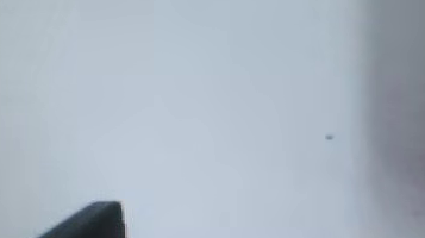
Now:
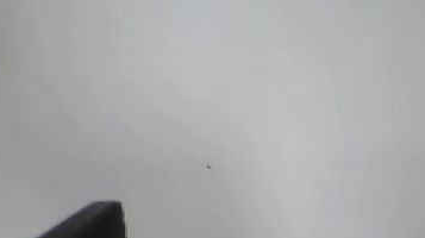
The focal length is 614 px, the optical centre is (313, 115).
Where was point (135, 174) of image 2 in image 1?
out of view
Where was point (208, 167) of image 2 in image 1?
out of view
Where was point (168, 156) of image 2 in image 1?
out of view
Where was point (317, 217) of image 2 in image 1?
out of view
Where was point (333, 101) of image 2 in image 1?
out of view
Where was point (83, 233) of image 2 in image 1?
on the gripper
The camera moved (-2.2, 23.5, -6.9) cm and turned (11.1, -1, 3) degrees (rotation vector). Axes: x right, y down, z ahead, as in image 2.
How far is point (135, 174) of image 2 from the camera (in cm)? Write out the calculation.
In image 1: out of view, so can't triangulate
Estimated depth ~ 35.1 cm
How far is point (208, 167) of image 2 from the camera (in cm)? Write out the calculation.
In image 1: out of view, so can't triangulate
Estimated depth ~ 35.3 cm
